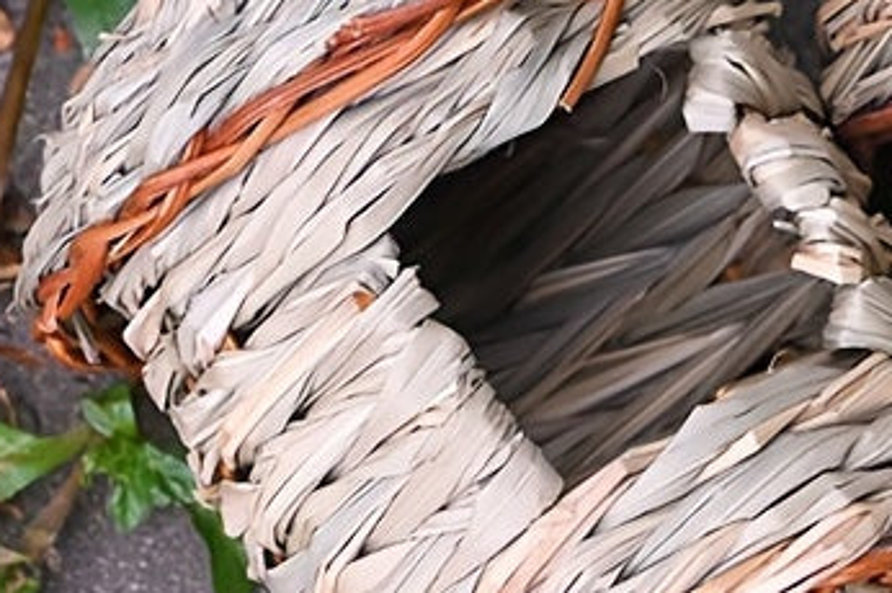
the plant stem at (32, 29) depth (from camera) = 583 mm
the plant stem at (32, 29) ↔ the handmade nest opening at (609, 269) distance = 112 mm
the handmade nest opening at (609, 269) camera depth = 530 mm
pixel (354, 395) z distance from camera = 485 mm
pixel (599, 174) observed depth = 537 mm
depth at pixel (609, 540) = 476 mm
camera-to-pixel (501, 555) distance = 478 mm
